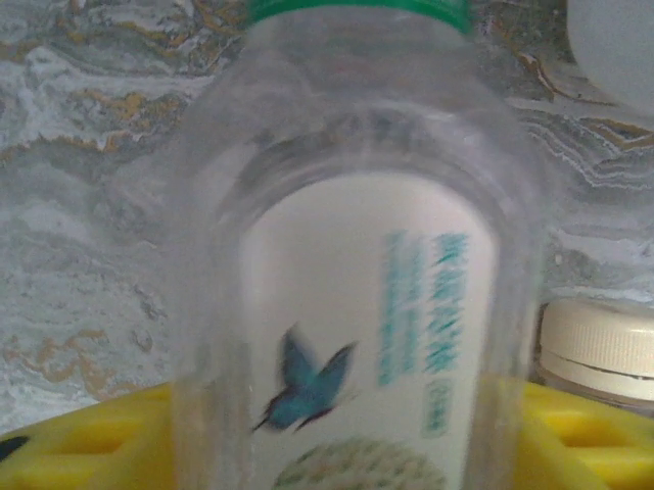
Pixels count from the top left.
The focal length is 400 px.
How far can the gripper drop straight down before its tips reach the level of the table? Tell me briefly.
To bring its tips level with the table, the hand must descend 2.3 centimetres.
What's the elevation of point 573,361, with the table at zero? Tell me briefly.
Point 573,361 is 2.3 centimetres above the table.
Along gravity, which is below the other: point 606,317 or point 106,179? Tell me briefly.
The one that's lower is point 106,179.
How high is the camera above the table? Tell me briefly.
The camera is 10.8 centimetres above the table.
